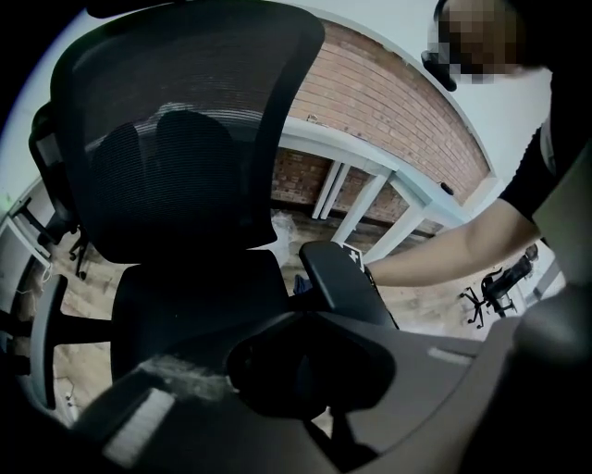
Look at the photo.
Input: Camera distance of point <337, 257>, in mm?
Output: Its depth is about 223 mm.
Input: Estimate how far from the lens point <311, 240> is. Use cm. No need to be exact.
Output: It's roughly 112 cm from the lens.
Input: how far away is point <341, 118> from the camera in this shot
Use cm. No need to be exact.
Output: Roughly 70 cm.
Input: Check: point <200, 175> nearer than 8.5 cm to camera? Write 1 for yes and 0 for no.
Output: 0
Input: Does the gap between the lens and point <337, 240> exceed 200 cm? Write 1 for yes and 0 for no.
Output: 0
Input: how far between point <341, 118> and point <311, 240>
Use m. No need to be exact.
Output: Somewhere around 0.91 m.
